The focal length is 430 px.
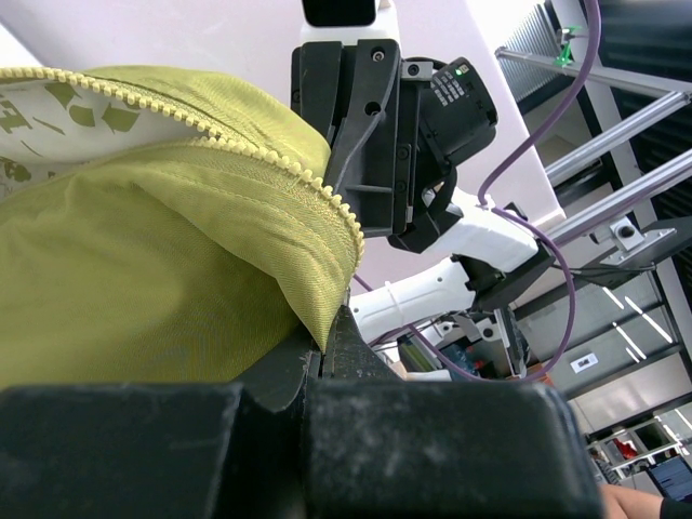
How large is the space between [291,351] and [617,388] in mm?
5291

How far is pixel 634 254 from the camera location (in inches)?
29.80

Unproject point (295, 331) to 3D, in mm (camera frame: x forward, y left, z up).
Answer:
(115, 15, -19)

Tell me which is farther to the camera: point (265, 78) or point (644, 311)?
point (644, 311)

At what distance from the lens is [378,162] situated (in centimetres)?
22.9

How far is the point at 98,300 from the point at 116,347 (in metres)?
0.016

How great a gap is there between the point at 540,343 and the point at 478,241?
14.644 ft

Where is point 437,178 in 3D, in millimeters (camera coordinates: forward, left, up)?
(337, -69, 65)

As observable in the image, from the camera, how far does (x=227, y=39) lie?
0.651 metres

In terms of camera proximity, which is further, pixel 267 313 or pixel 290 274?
pixel 267 313

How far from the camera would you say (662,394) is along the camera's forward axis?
419.2 cm

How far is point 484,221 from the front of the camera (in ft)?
1.467

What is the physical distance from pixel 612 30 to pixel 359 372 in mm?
3569

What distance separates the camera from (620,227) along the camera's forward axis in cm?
79.9

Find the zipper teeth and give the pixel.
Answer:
(271, 162)

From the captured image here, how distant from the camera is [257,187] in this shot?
4.10 inches

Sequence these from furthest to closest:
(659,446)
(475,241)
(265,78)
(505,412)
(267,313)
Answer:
(659,446)
(265,78)
(475,241)
(267,313)
(505,412)

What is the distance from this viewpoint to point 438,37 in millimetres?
674
